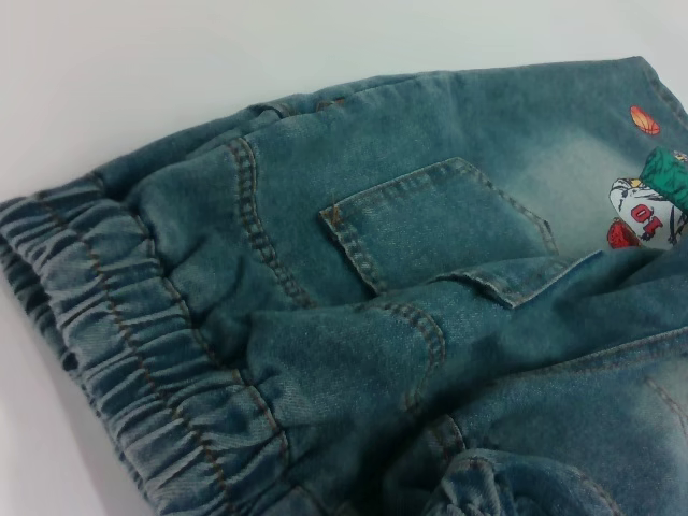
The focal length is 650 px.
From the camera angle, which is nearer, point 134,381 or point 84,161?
point 134,381

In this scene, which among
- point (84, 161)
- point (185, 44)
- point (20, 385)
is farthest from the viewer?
point (185, 44)

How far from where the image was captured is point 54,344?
0.211 m

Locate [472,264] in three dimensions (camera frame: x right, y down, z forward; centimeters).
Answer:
(6.6, 0.2, 31.7)

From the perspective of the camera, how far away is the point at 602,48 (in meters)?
0.518

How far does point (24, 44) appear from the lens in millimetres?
272

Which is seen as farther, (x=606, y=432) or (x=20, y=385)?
(x=606, y=432)

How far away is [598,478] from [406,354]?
112mm

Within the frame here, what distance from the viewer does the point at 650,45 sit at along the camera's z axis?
1.854 ft

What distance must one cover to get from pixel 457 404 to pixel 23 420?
15.9cm

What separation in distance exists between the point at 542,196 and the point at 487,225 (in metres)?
0.059

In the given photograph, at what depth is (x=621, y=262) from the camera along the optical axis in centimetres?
34.1

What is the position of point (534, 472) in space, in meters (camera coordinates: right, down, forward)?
(0.067, 0.072, 0.225)

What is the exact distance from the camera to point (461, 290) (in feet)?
0.908

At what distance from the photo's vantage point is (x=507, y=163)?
1.240ft

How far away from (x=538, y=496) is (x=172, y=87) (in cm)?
22.4

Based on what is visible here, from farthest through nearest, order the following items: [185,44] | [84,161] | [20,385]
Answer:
[185,44], [84,161], [20,385]

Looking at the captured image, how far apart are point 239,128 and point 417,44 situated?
0.181 m

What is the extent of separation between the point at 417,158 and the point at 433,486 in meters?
0.168

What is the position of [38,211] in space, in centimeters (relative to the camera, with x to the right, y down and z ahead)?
(-9.7, -1.6, 21.5)

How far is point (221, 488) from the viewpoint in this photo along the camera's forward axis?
0.662 feet

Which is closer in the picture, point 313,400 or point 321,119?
point 313,400

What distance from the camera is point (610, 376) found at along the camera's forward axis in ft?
0.919
